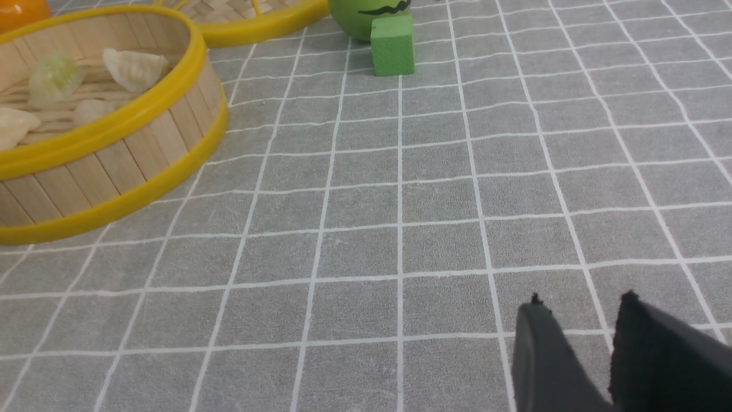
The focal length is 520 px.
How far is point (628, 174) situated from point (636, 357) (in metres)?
0.253

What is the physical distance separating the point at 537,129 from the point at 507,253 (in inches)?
4.70

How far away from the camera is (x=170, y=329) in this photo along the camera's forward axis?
0.915ft

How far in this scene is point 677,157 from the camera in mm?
325

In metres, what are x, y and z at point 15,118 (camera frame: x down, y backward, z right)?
(-0.072, -0.385, -0.267)

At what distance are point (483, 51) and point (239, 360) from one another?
1.089 feet

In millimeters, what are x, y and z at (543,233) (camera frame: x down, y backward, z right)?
(10, -294, 94)

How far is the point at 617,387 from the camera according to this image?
0.352 feet

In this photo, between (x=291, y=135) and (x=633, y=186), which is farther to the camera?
(x=291, y=135)

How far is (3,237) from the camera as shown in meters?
0.337

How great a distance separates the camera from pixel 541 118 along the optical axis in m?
0.374

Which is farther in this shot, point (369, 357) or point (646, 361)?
point (369, 357)

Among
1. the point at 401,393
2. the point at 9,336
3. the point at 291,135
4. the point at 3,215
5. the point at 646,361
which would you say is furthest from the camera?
the point at 291,135

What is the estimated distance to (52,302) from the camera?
303 millimetres

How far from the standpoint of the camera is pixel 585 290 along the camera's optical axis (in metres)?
0.263

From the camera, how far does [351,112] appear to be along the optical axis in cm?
41.0

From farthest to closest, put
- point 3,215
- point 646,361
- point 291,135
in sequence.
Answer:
1. point 291,135
2. point 3,215
3. point 646,361

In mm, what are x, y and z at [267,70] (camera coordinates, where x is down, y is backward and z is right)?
(-135, -481, -101)

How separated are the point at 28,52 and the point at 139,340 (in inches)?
12.30

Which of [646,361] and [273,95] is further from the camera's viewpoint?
[273,95]

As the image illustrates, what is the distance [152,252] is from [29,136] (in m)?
0.165

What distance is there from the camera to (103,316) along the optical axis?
0.956 feet

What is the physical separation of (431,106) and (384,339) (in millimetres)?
210
